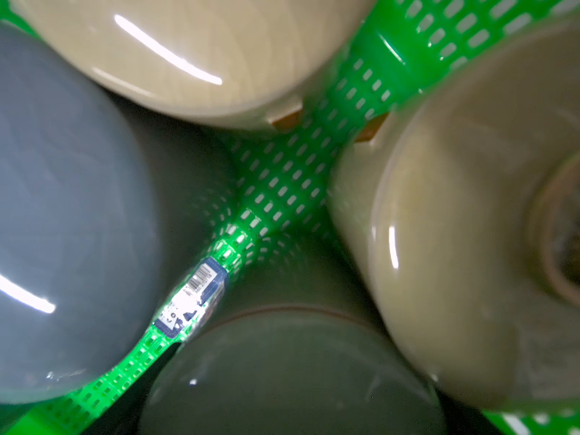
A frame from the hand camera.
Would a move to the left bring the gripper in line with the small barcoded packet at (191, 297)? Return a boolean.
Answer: True
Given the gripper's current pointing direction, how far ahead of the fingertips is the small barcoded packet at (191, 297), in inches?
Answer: 1.8 in.
